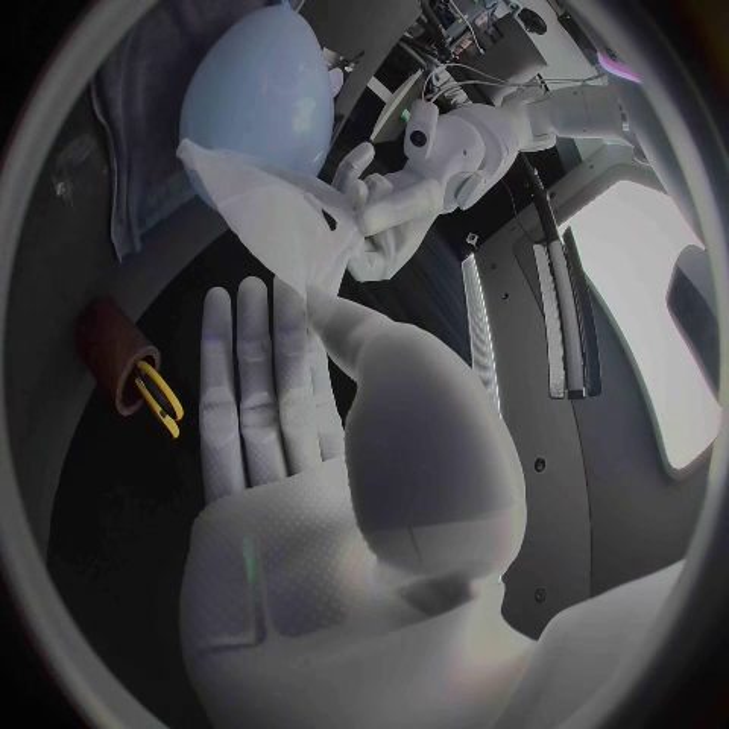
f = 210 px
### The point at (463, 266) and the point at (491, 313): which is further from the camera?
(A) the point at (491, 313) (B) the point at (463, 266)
B

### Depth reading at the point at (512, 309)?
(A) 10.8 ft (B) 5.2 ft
B

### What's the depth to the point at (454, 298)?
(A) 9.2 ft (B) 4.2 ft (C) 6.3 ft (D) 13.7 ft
C

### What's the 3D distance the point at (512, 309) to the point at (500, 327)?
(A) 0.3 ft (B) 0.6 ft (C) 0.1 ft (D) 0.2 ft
B

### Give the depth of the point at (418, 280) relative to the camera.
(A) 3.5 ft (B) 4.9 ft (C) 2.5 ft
B

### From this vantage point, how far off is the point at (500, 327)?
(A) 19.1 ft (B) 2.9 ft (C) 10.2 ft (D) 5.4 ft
D

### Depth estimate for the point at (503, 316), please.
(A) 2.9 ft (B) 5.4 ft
B

